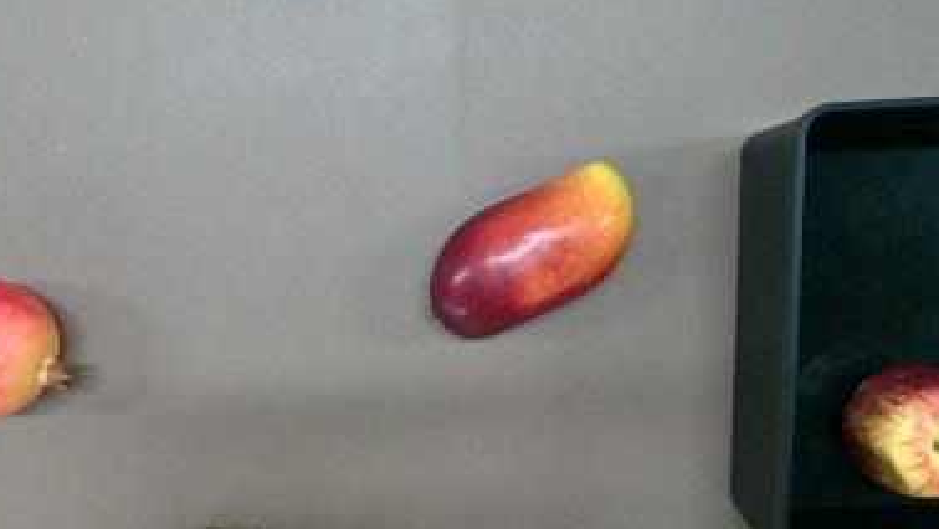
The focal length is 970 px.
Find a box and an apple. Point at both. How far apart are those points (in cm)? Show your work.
Box: at (912, 227), depth ≈ 53.6 cm
Apple: at (925, 430), depth ≈ 49.7 cm
Offset across the image ≈ 11.4 cm
Depth offset = 53.6 - 49.7 = 3.9 cm
Distance = √(offset across the image² + depth offset²) = √(11.4² + 3.9²) = 12.0 cm
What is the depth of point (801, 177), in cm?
43.7
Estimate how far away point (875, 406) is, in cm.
51.6
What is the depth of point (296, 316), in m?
0.565
